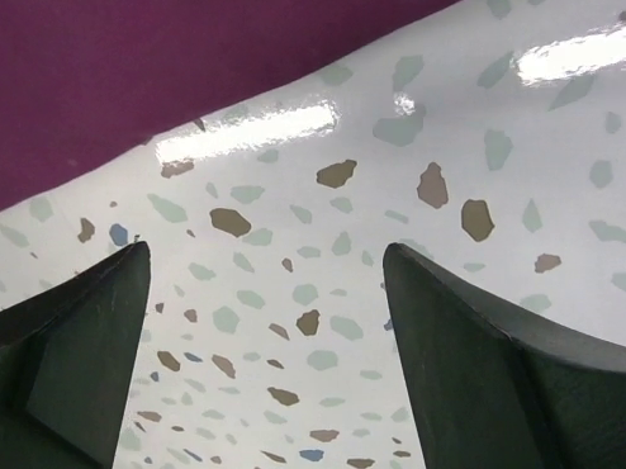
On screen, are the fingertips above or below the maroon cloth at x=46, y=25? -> Below
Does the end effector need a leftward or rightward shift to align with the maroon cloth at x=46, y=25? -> left
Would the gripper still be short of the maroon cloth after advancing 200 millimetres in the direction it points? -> No
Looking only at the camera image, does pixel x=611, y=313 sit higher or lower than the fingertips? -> Lower
